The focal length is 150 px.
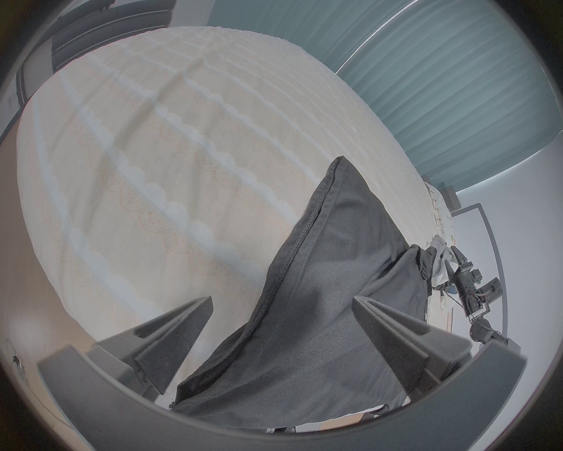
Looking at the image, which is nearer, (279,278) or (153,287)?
(153,287)

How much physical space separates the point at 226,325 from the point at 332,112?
0.486 metres

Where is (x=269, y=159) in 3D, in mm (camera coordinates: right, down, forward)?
(-15, -81, 179)

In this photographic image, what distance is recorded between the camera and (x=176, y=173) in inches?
4.77

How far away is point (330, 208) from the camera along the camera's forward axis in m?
0.191

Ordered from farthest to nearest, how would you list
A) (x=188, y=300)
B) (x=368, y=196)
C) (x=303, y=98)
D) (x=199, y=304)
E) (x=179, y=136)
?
(x=303, y=98) → (x=368, y=196) → (x=179, y=136) → (x=188, y=300) → (x=199, y=304)

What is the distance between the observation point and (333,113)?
34.0 cm

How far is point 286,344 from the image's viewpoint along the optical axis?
0.384 feet

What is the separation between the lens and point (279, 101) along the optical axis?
0.237 m

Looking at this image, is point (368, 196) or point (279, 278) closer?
point (279, 278)

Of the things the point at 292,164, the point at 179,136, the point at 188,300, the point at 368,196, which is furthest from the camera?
the point at 368,196

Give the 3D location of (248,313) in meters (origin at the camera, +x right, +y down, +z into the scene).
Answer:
(-0.028, 0.075, 0.118)

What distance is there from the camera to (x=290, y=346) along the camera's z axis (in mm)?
118

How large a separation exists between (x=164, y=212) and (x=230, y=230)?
60mm

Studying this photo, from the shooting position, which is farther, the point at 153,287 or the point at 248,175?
the point at 248,175

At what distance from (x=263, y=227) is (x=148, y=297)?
117 mm

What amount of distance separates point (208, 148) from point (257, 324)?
0.590 ft

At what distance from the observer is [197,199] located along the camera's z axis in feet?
0.413

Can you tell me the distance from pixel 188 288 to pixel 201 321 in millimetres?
36

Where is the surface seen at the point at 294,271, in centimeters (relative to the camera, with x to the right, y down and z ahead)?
(1.3, 4.4, 14.2)

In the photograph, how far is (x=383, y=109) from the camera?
3.244ft

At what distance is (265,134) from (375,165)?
0.337 metres

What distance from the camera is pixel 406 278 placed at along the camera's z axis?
0.252 metres
